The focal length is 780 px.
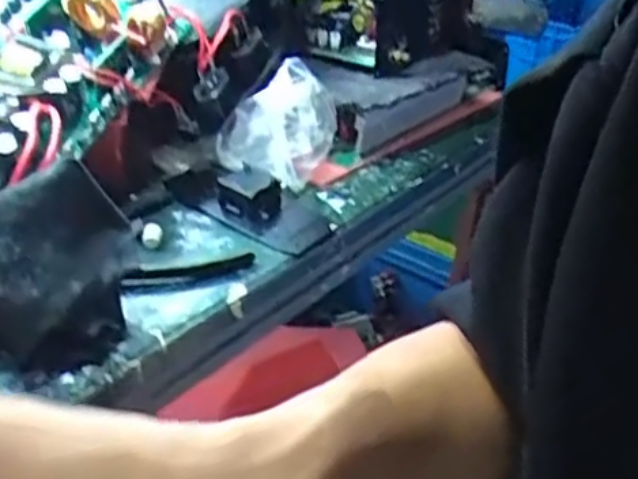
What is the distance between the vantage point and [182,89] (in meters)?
0.68

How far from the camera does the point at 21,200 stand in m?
0.43

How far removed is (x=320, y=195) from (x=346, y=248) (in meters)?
0.05

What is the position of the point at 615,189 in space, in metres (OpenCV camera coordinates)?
(0.100, -0.017, 0.265)

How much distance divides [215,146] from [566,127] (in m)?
0.37

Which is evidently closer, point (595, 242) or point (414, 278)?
point (595, 242)

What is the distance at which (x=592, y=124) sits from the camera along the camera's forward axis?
10.87 inches

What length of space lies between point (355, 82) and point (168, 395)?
0.30 metres

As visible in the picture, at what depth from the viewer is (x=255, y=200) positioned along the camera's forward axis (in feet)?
1.90

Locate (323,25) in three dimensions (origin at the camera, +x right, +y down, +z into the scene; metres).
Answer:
(0.003, -0.182, 0.661)

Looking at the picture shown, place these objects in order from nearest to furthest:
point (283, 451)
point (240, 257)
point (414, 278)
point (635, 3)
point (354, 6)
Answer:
point (283, 451)
point (635, 3)
point (240, 257)
point (354, 6)
point (414, 278)

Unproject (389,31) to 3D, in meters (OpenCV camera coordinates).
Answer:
(0.060, -0.176, 0.662)

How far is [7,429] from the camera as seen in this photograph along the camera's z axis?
0.20m

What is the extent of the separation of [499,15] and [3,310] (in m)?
0.58

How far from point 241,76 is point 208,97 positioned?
31 millimetres

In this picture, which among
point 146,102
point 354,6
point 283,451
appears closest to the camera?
point 283,451

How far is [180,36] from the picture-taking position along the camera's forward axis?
58.8 centimetres

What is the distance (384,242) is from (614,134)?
38.8cm

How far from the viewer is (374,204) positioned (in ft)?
1.97

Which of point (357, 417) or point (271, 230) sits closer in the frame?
point (357, 417)

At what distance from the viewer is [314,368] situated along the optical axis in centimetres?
118.0

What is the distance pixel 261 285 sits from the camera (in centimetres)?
52.4

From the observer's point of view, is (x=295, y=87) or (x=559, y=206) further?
(x=295, y=87)
